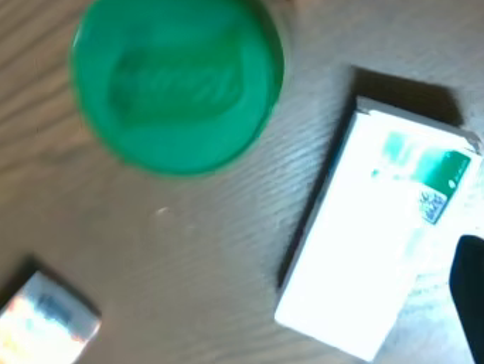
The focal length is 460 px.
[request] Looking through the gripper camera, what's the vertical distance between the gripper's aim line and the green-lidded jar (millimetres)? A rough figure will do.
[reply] You need 29 mm up.
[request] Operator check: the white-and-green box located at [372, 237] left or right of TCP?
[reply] Going by the photo, right.
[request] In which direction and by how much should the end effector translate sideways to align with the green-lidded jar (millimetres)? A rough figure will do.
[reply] Maybe 10 mm to the left.
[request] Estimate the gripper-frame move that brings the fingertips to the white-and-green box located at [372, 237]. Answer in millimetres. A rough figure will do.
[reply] Move 73 mm to the right, 64 mm down and 96 mm forward.
